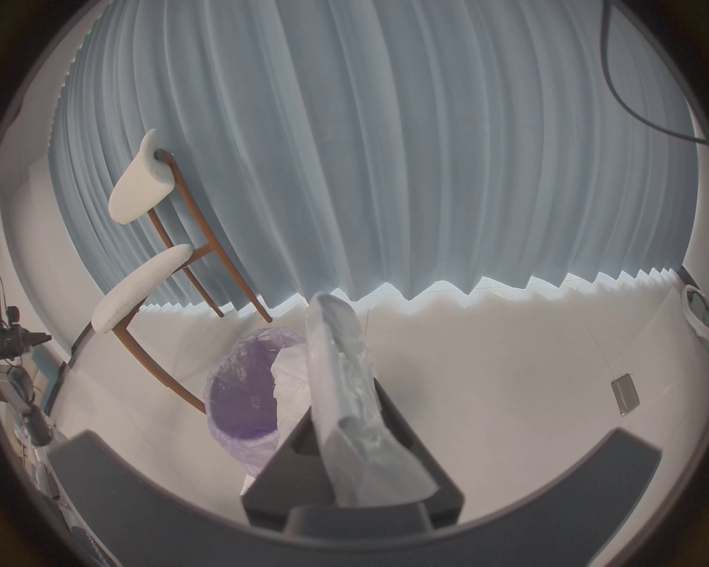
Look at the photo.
From the viewpoint of this photo, pixel (358, 178) is 47.5 centimetres away.
Seen from the camera, pixel (404, 339) lies at a depth of 54.8 centimetres.
Pixel (236, 371) lies at roughly 33.9 centimetres from the camera.
Pixel (479, 197) sits 40.6 centimetres from the camera.
From where the picture was taken, pixel (195, 262) is about 68.8 centimetres away.
A string stretched from pixel (366, 179) to pixel (507, 339) would measure 60.1 centimetres.
Pixel (507, 339) sits 44.2 centimetres from the camera.
